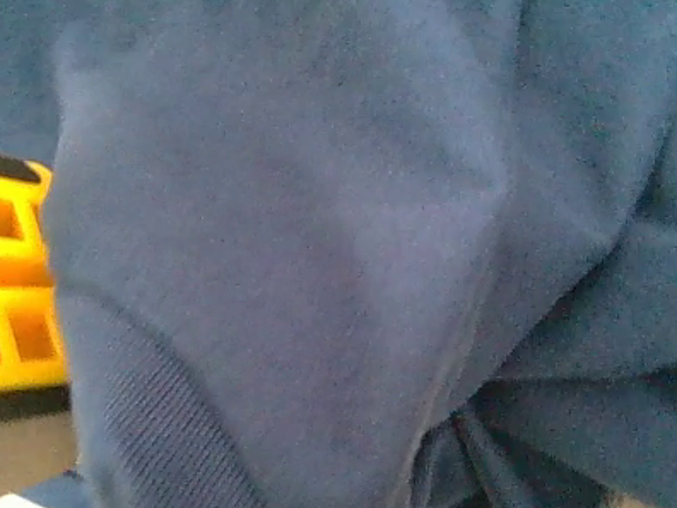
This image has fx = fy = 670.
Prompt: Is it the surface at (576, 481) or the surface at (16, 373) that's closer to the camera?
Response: the surface at (16, 373)

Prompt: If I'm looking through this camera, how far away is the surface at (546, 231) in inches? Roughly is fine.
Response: around 5 inches

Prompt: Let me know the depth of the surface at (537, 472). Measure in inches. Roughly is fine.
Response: around 5 inches

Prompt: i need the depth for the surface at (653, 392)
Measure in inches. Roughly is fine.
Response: around 5 inches

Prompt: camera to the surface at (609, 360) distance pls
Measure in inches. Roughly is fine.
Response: around 5 inches

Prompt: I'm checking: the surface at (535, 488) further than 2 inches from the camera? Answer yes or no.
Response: yes

